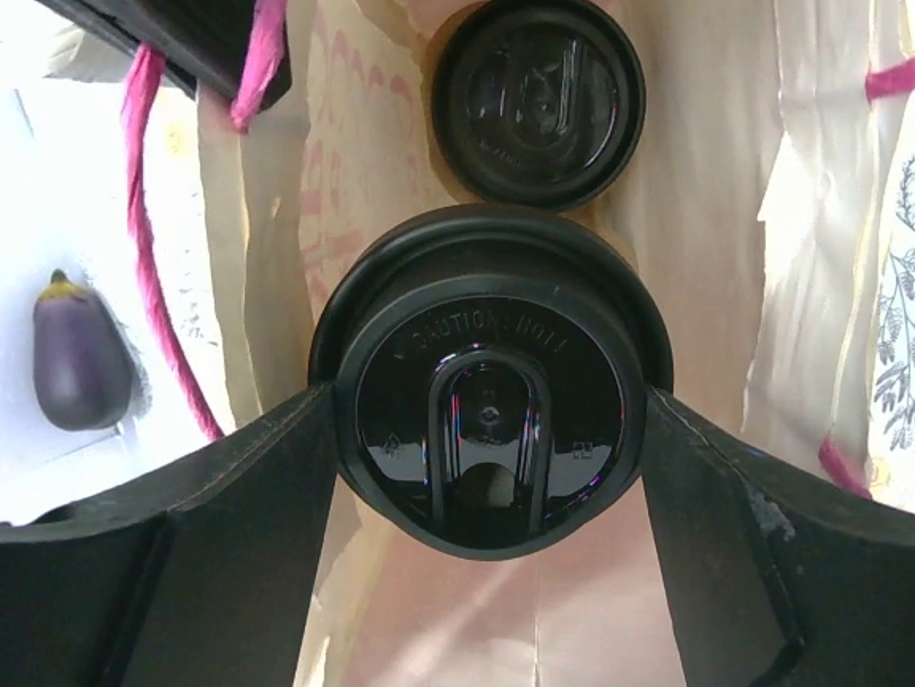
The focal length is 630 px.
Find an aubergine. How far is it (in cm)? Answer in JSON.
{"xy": [83, 358], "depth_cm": 55.7}
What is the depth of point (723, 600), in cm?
9.5
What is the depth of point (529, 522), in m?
0.14
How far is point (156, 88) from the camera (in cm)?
9.7
